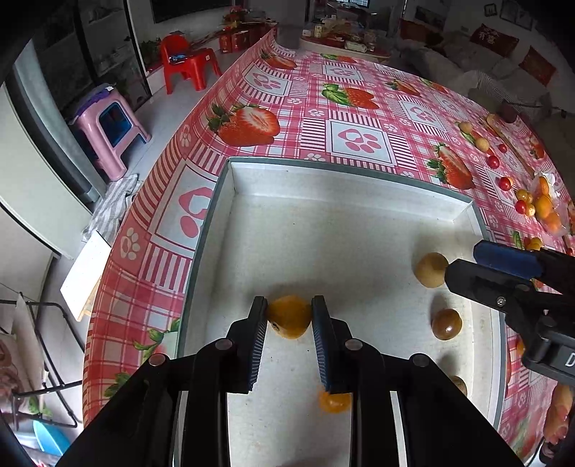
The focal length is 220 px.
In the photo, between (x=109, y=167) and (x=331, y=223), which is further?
(x=109, y=167)

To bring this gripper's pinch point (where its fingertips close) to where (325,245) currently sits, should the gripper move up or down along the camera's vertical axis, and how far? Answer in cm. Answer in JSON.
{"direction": "up", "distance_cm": 3.5}

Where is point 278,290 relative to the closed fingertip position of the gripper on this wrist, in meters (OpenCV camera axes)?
(-0.007, -0.007, 0.006)

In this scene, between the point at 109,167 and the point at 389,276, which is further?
the point at 109,167

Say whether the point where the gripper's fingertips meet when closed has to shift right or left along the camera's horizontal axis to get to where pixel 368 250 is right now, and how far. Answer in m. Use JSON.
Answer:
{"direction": "right", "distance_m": 0.057}

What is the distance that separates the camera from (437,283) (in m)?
0.126

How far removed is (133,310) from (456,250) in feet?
0.812

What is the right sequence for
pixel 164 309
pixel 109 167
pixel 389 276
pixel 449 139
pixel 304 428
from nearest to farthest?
pixel 304 428 < pixel 164 309 < pixel 389 276 < pixel 449 139 < pixel 109 167

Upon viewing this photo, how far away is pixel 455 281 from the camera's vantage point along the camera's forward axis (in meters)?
0.099

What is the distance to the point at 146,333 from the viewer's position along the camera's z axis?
10.7cm

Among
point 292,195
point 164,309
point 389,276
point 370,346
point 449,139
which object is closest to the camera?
point 370,346

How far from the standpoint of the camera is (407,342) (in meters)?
0.122

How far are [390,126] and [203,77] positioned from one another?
1761 millimetres

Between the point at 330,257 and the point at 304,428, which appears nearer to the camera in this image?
the point at 304,428

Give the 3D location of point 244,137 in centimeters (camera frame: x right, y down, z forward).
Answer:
(-4.5, -10.8, 20.0)

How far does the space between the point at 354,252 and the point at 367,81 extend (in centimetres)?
36.1

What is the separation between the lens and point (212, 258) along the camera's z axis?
13.2 cm

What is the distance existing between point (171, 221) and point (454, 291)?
0.608 feet

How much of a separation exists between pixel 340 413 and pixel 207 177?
19.4 cm

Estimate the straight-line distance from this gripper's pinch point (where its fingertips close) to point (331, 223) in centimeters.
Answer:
6.6

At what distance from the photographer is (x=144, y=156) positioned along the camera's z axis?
98.5 cm

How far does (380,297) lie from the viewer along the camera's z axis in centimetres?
13.6

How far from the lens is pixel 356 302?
134mm

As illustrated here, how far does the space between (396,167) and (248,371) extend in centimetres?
22.0

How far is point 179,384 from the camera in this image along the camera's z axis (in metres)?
0.062

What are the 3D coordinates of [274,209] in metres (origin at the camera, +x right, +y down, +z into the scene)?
(-0.011, -0.027, 0.163)

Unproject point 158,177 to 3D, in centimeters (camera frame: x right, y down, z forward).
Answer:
(-8.6, -4.5, 12.2)
